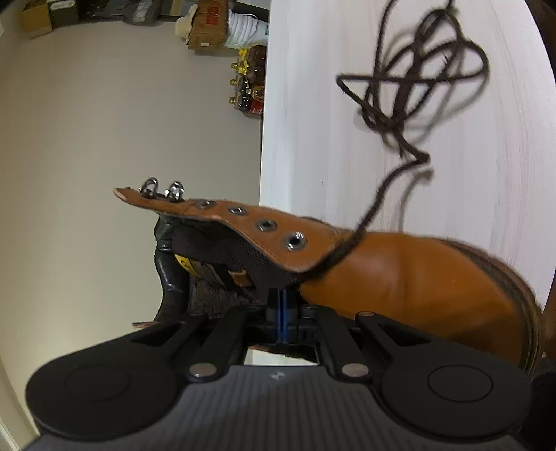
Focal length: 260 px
point <212, 83> distance from viewpoint: 5.3 feet
depth of point <113, 282>: 4.7 feet
closer: point <335, 75> or point <138, 155>: point <335, 75>
point <253, 28> range from camera: 4.3 feet
